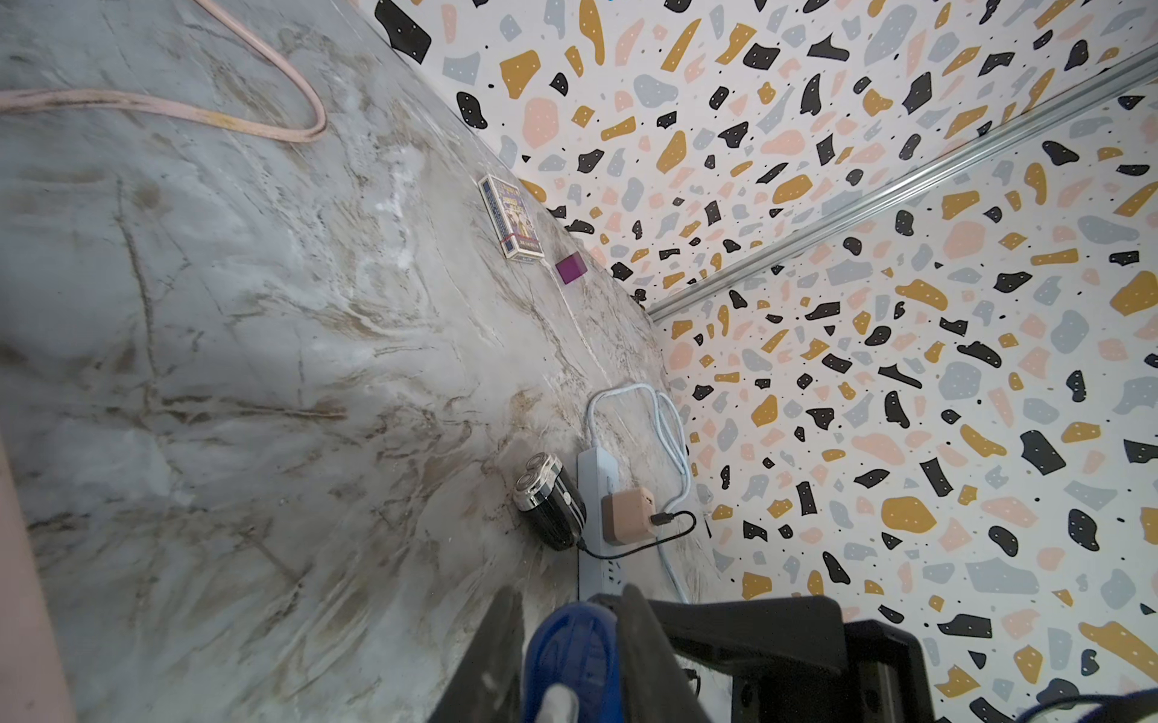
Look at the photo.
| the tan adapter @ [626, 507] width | 5.0cm |
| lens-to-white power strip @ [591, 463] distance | 41.6cm |
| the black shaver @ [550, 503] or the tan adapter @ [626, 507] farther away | the tan adapter |
